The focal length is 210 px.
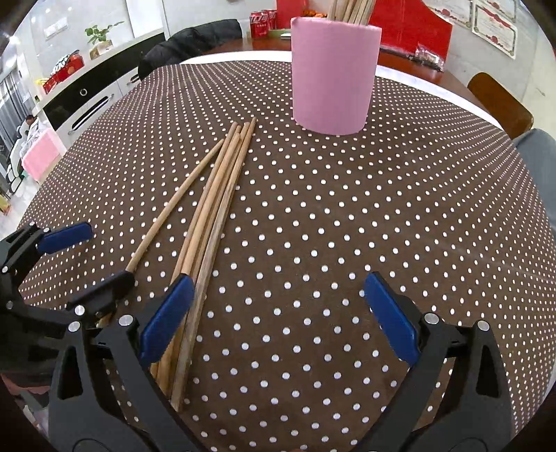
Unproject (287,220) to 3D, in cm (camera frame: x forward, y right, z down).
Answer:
(14.0, 0.6, 0.3)

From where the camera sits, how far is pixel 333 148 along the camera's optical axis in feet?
0.583

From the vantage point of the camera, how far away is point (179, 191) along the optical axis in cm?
15.7

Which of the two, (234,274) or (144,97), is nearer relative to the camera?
(234,274)

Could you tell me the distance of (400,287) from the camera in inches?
4.28

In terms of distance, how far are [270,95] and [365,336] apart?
0.269m

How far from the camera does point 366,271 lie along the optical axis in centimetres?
11.7

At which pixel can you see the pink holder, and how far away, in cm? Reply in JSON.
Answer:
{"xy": [334, 76], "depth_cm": 14.5}

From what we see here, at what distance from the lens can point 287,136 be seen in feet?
0.624

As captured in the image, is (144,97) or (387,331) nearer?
(387,331)

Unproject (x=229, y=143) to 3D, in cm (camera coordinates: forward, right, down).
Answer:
(18.7, -4.6, -6.6)

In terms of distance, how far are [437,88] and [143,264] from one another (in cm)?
54.7

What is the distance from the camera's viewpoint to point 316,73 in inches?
5.87

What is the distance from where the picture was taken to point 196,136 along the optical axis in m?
0.200

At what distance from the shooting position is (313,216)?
0.141 m

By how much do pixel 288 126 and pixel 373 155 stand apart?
88mm

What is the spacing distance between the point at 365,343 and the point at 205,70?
48.5 centimetres

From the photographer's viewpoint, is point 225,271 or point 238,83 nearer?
point 225,271
